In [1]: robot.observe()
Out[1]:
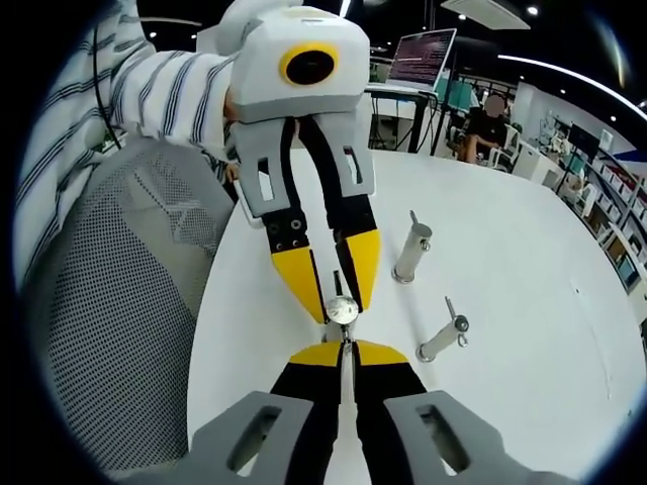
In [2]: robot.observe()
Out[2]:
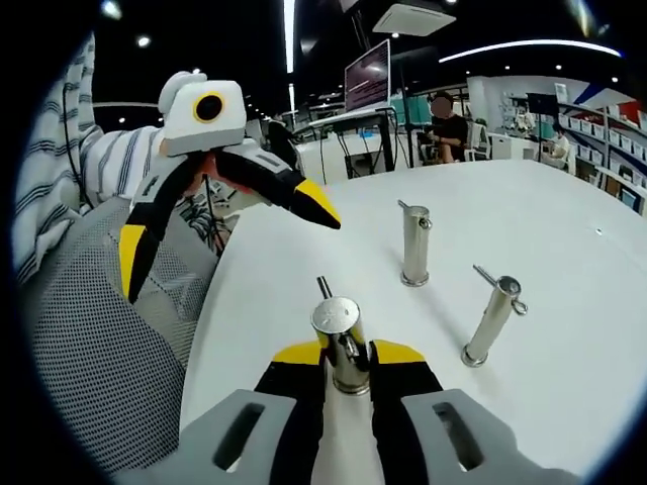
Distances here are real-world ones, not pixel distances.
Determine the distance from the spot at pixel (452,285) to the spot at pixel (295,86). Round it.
The distance is about 5.81 meters.

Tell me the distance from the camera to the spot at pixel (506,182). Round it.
It's 0.38 meters away.

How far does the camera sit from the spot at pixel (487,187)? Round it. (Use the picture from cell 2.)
About 0.35 meters.

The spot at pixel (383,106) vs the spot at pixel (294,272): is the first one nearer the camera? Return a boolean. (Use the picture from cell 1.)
False

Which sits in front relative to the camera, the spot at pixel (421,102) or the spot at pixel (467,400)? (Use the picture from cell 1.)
The spot at pixel (467,400) sits closer.

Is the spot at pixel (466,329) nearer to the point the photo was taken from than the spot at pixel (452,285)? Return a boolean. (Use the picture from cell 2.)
True

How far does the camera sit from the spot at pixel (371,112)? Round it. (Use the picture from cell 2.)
It's about 0.50 meters away.

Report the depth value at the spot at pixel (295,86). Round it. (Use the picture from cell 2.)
It's roughly 4.17 meters from the lens.

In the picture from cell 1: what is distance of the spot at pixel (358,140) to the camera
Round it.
About 0.12 meters from the camera.

